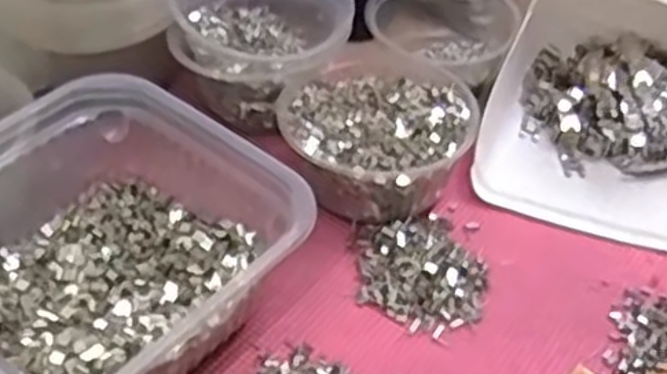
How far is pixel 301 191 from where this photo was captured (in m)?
0.45

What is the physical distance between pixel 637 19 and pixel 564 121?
0.289 ft

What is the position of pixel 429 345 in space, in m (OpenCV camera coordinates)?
(0.052, 0.085, 0.473)

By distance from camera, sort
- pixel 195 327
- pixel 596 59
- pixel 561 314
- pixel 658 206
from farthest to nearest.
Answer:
pixel 596 59
pixel 658 206
pixel 561 314
pixel 195 327

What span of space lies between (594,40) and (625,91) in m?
0.06

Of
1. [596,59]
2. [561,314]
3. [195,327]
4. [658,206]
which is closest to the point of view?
[195,327]

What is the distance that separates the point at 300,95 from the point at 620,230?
211 mm

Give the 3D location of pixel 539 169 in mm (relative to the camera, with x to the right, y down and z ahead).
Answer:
(135, -11, 577)

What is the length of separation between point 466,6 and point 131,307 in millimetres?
360

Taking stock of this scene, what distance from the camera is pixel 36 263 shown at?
496mm

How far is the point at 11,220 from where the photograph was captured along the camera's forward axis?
499 mm

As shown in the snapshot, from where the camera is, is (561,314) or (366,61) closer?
(561,314)

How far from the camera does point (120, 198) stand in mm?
521

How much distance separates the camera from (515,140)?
0.60 meters

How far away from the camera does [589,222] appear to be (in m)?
0.54

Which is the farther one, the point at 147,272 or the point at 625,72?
the point at 625,72

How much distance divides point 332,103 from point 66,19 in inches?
6.43

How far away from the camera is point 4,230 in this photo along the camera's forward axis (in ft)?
1.62

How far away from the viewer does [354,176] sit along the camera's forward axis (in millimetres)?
496

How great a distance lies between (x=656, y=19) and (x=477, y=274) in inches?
8.92

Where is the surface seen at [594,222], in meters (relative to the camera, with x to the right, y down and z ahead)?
(0.160, 0.022, 0.538)

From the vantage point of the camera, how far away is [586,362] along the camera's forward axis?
46.6cm

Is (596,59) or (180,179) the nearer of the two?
(180,179)
